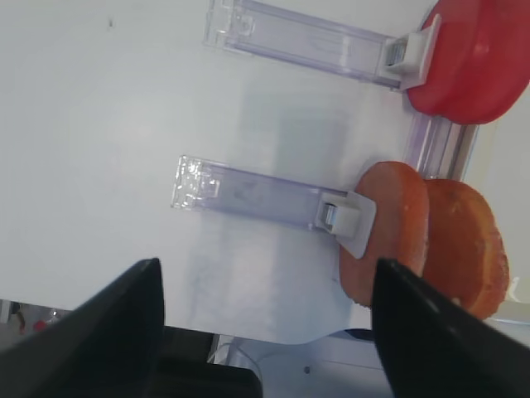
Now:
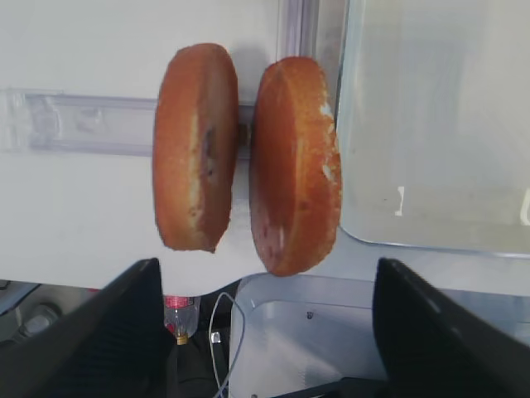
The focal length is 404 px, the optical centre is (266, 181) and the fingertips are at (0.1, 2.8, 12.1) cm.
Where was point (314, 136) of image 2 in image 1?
[493, 242]
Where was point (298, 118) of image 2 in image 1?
[483, 229]
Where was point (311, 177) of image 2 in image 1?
[493, 269]
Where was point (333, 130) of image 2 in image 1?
[500, 238]
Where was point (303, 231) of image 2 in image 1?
[485, 303]
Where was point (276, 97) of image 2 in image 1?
[446, 208]
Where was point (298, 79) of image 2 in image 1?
[476, 201]
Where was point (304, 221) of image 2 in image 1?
[486, 297]
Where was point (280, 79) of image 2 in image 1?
[454, 197]
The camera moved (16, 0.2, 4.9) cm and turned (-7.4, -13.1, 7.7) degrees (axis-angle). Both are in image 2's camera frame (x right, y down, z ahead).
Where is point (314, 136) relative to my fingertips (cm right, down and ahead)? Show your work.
Same point in image 1: (493, 242)
Lens distortion: small
With the camera's turn undone = (493, 242) rotated by (7.4, 13.1, -7.7) degrees = (637, 152)
Shift in x = 637 - 314 = 323 px
Pixels from centre = 637 - 266 = 371 px
Depth = (focal length × move right - pixels from centre × move ahead) / shift = (404 × 16 - 371 × 4.9) / 323 = (6464 - 1817.9) / 323 = 4646.1 / 323 = 14.4 cm
Right of the camera = (x - centre x) × depth / focal length = (314 - 266) × 14.4 / 404 = 1.7 cm
Down from the camera = (y - centre y) × depth / focal length = (136 - 181) × 14.4 / 404 = -1.6 cm
Offset = (right, down, depth) - fingertips = (1.7, -1.6, 14.4) - (0.1, 2.8, 12.1) = (1.6, -4.4, 2.3) cm
Between the fingers? no
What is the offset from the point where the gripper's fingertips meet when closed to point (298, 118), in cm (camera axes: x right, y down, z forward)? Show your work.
Same point in image 1: (483, 229)
Lens distortion: small
With the camera's turn undone = (483, 229) rotated by (7.4, 13.1, -7.7) degrees = (622, 139)
Shift in x = 622 - 298 = 324 px
Pixels from centre = 622 - 266 = 356 px
Depth = (focal length × move right - pixels from centre × move ahead) / shift = (404 × 16 - 356 × 4.9) / 324 = (6464 - 1744.4) / 324 = 4719.6 / 324 = 14.6 cm
Right of the camera = (x - centre x) × depth / focal length = (298 - 266) × 14.6 / 404 = 1.2 cm
Down from the camera = (y - centre y) × depth / focal length = (118 - 181) × 14.6 / 404 = -2.3 cm
Offset = (right, down, depth) - fingertips = (1.2, -2.3, 14.6) - (0.1, 2.8, 12.1) = (1.1, -5.1, 2.5) cm
Between the fingers? no
